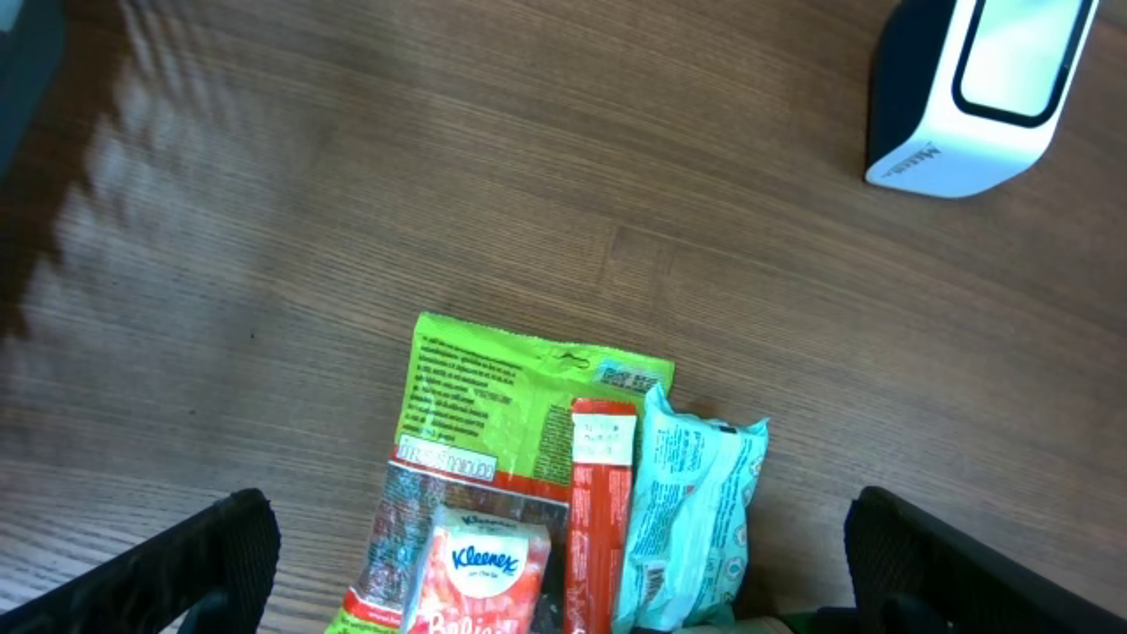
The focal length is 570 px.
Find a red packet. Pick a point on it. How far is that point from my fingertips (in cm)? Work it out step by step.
Where the fingertips would meet: pixel (558, 520), depth ~ 9.5 cm
Red packet: pixel (604, 420), depth ~ 28.9 cm
Forward = object depth - fingertip depth = 28.9 - 9.5 = 19.4 cm
Right of the fingertips ~ 2.1 cm
Down from the fingertips ~ 1.8 cm
Distance = sqrt(forward**2 + right**2 + down**2) = sqrt(19.4**2 + 2.1**2 + 1.8**2) = 19.6 cm
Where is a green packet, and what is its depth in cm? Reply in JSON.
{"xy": [479, 458], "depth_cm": 27.8}
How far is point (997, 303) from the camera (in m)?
0.39
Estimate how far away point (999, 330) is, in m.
0.39
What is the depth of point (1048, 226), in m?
0.40
